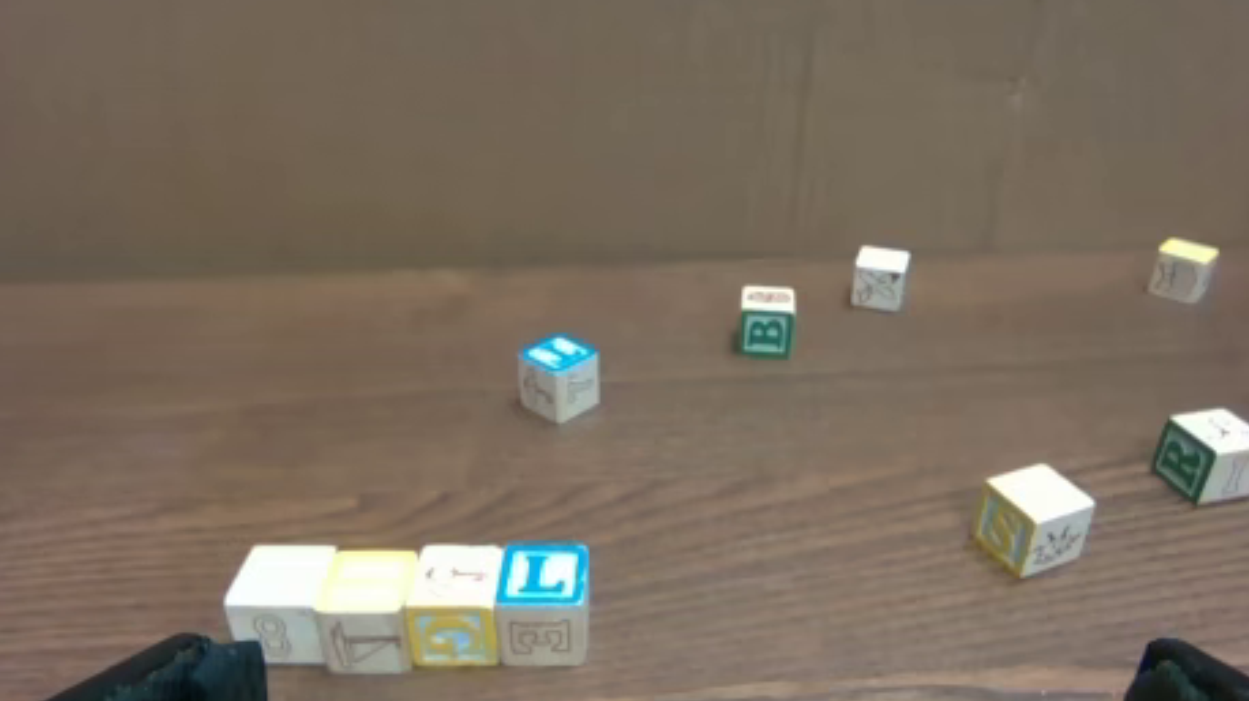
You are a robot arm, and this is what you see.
For my lab report, what is the width of the blue-faced block at [541, 585], in millimeters? Roughly is fine. Tell me briefly. -> The blue-faced block at [541, 585]: about 30 millimetres.
Checking: how far is the blue-faced block at [541, 585] from my camera right now, in millimeters? Roughly is fine. Tell me briefly. -> Roughly 301 millimetres from the viewpoint.
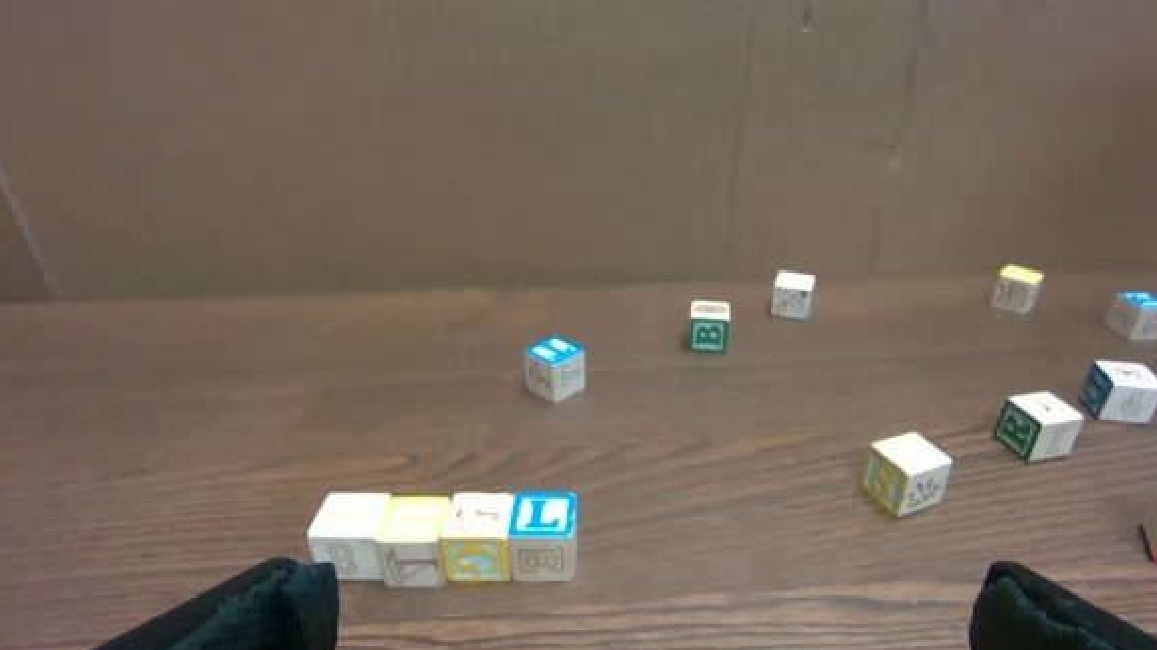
For my lab report, what is the width of the yellow cube at [475, 533], in millimeters? Roughly is fine. Tell me briefly. -> The yellow cube at [475, 533]: about 28 millimetres.
Checking: how far is the yellow cube at [475, 533] from my camera right now, in millimeters? Roughly is fine. Tell me briefly. -> Roughly 295 millimetres from the viewpoint.
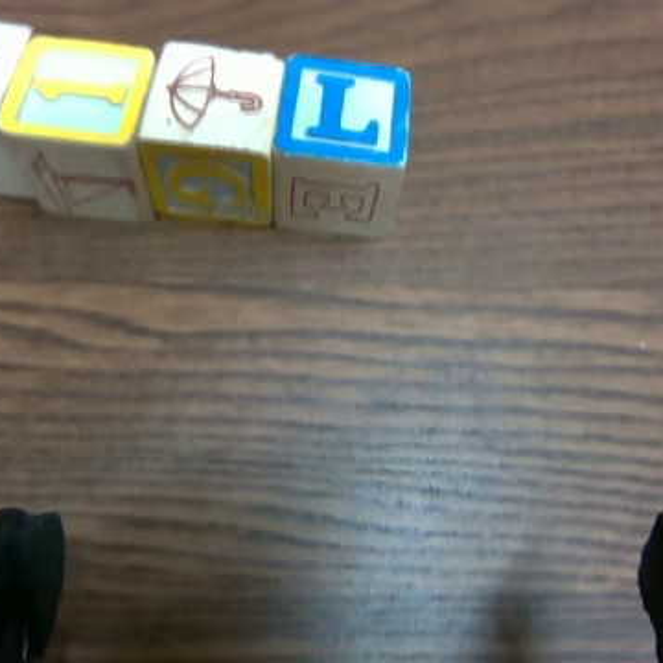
For my lab report, what is the width of the umbrella cube at [209, 116], in millimeters? Roughly is fine. Tell me briefly. -> The umbrella cube at [209, 116]: about 28 millimetres.
Checking: how far is the umbrella cube at [209, 116] from my camera right now, in millimeters? Roughly is fine. Tell me briefly. -> Roughly 133 millimetres from the viewpoint.
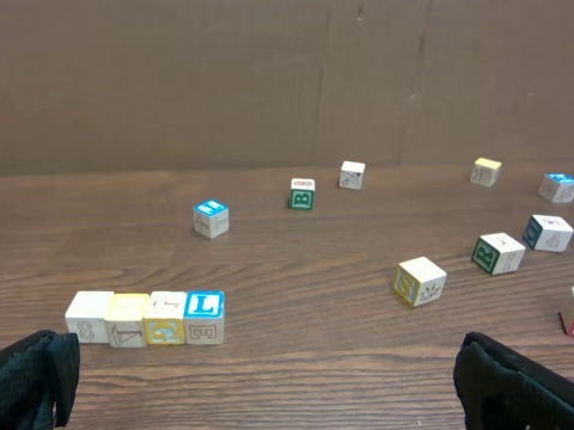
Checking: how far is the yellow cube at [163, 317] from my camera right now, in millimeters? Roughly is fine. Tell me briefly. -> Roughly 294 millimetres from the viewpoint.
